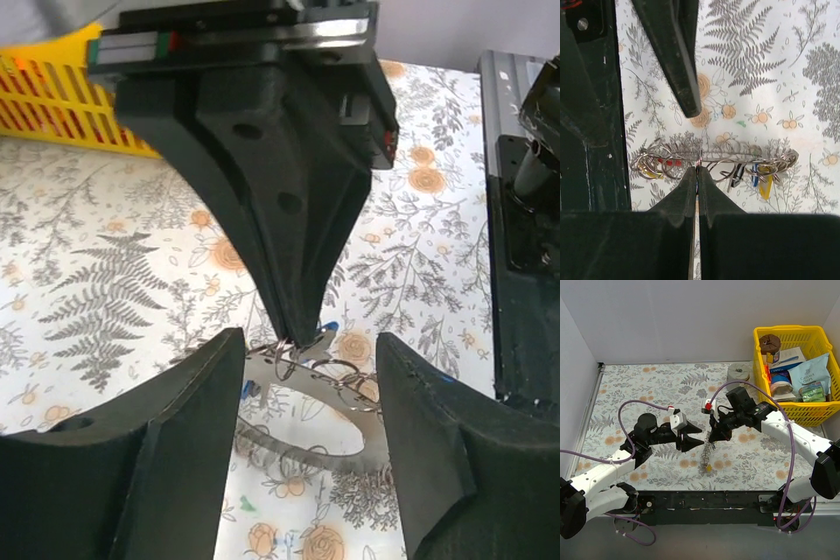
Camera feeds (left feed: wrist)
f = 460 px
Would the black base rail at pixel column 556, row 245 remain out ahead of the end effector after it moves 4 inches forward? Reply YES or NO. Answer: YES.
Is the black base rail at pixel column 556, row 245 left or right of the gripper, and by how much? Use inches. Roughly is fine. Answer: 9 inches right.
